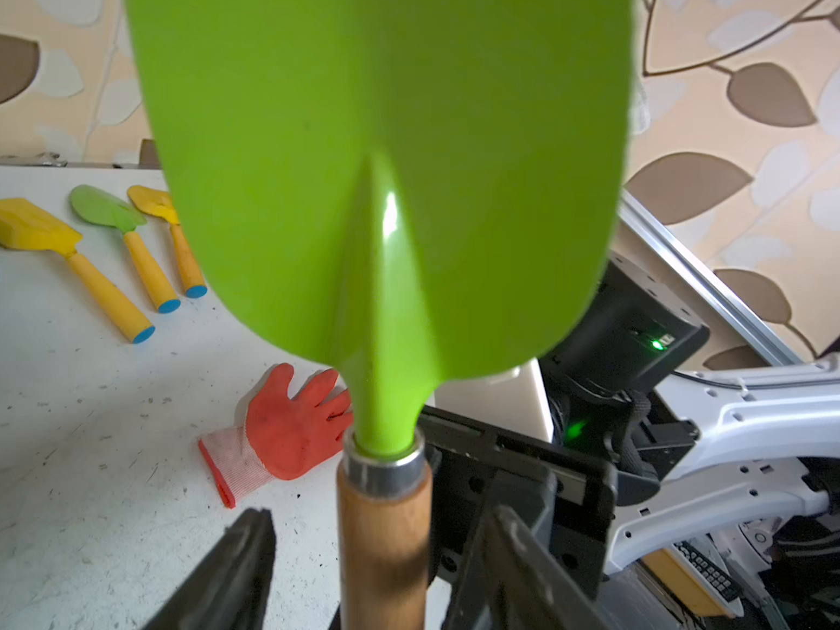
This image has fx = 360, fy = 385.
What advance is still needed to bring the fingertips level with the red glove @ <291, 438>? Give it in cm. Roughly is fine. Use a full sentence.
In the pointing direction, the distance still to close between the jaws and the red glove @ <291, 438> is 25cm.
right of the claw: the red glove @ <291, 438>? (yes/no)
No.
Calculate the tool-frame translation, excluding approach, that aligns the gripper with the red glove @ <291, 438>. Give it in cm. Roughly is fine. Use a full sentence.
The sideways and vertical offset from the gripper's axis to the red glove @ <291, 438> is 10cm to the left and 21cm down.
